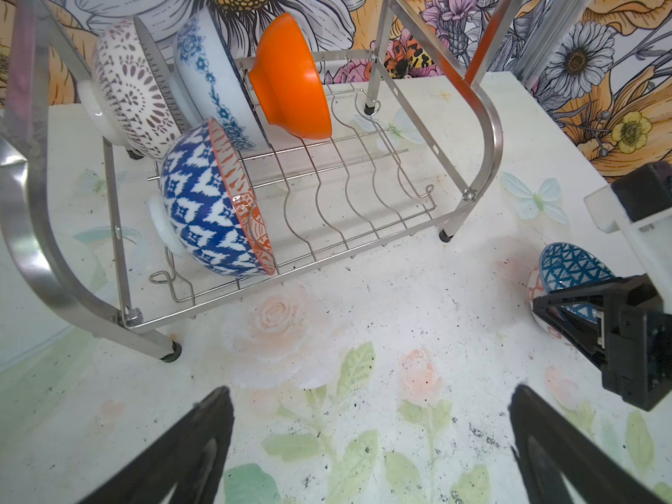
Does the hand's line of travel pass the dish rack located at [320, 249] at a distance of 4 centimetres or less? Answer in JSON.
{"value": false}
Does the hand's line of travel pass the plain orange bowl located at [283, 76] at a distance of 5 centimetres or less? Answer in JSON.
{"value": false}
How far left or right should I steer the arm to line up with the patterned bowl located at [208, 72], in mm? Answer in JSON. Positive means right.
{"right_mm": -125}
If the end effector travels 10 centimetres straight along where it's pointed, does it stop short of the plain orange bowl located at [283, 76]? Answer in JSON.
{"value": true}
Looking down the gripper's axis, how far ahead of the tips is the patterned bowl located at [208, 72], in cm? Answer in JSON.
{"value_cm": 19.3}
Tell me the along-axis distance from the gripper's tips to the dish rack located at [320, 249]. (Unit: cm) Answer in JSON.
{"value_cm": 22.5}
